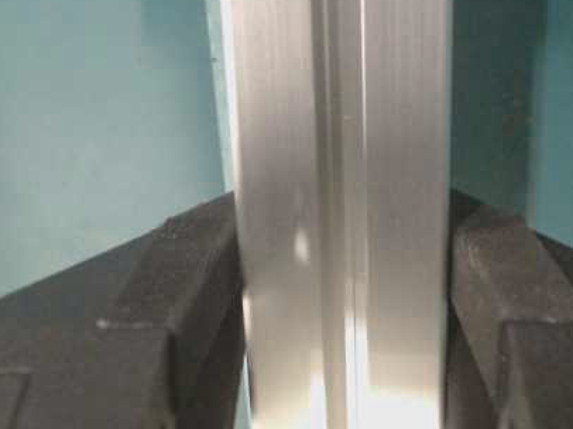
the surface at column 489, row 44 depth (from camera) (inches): 7.2
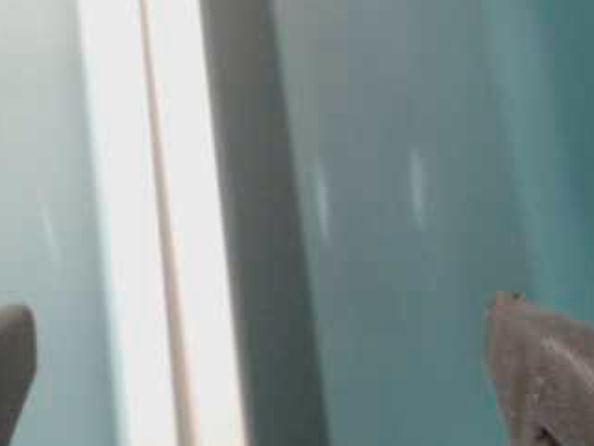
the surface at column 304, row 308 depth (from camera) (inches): 14.5
